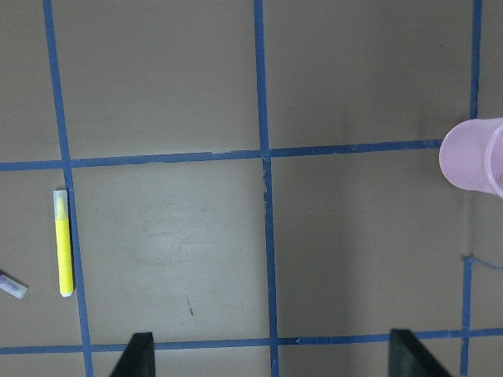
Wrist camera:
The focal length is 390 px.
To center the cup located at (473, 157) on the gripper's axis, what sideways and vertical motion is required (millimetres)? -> Go 216 mm to the right and 75 mm up.
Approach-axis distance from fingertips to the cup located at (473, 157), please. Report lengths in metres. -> 0.230 m ahead.
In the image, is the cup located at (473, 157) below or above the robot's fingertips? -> In the image, the cup located at (473, 157) is above the robot's fingertips.
